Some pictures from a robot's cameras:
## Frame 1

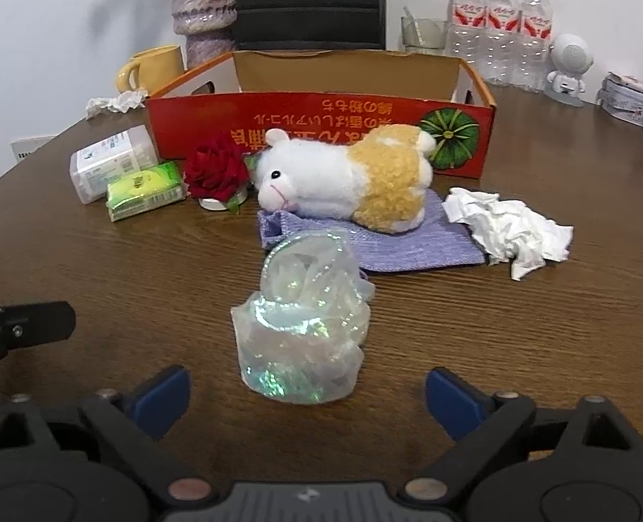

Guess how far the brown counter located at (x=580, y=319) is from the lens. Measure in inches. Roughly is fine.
9 inches.

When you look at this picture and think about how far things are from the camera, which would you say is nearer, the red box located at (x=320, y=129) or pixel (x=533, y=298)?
Pixel (x=533, y=298).

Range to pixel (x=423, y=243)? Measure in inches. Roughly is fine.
10 inches.

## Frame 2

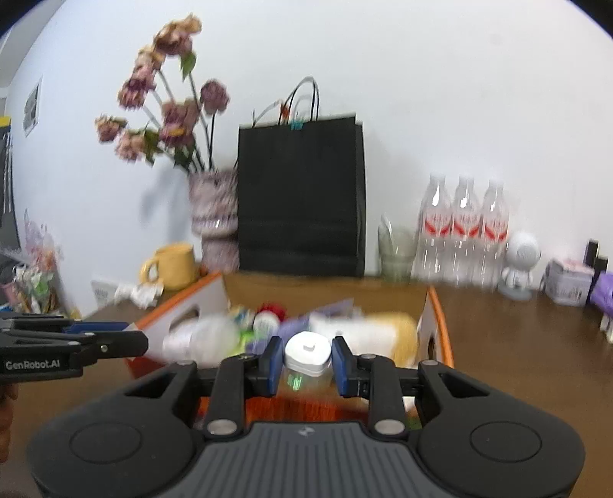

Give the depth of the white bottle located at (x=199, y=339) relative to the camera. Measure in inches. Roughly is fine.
12 inches.

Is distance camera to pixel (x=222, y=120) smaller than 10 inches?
No.

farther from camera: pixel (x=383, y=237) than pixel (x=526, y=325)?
Yes.

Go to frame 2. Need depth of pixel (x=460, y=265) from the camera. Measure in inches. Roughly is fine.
21 inches.

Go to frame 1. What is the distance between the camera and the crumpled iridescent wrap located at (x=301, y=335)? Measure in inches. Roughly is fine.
6 inches.

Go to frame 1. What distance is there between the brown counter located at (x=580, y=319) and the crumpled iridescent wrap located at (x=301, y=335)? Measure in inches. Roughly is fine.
7 inches.

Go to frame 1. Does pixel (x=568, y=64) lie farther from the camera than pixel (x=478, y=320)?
Yes.

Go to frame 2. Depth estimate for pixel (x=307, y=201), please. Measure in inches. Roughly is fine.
21 inches.

